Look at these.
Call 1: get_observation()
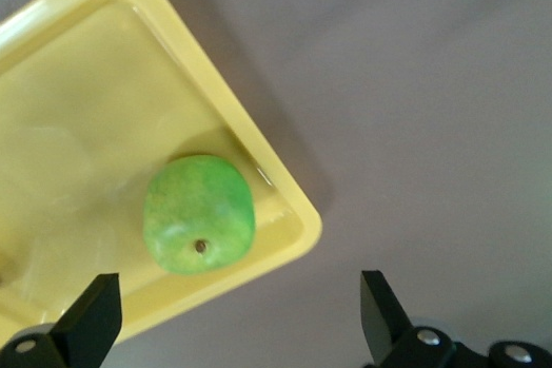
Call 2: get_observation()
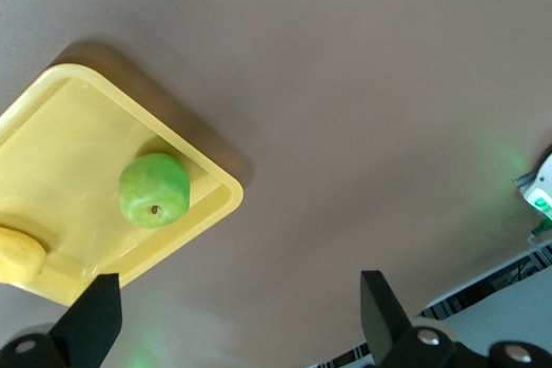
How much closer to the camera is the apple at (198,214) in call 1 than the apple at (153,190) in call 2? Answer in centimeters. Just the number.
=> 16.9
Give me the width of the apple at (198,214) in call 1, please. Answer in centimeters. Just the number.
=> 7.3
